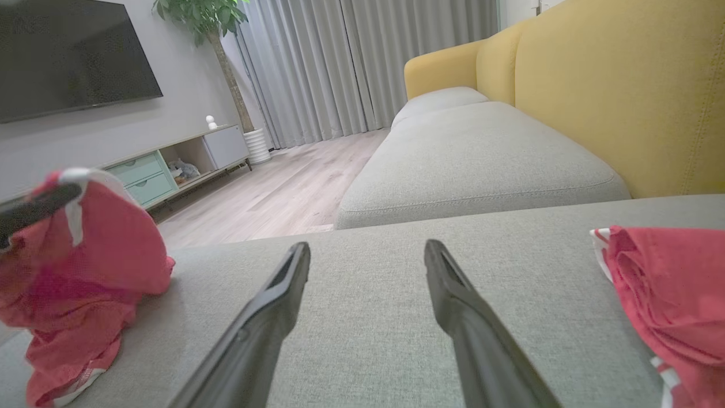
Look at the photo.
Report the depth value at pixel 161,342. 26.2 cm
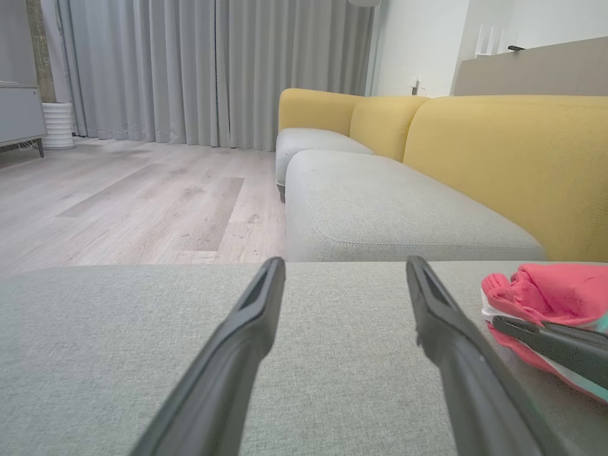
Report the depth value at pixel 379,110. 195.1 cm
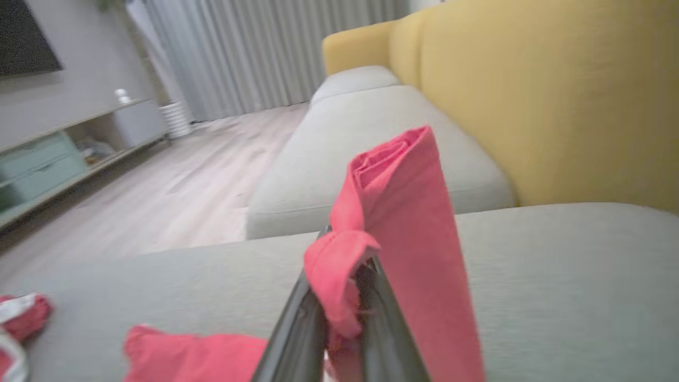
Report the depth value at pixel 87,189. 203.7 cm
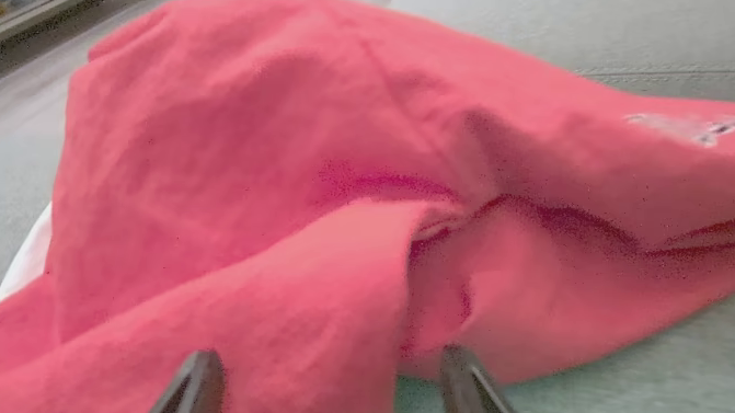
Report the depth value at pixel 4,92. 190.6 cm
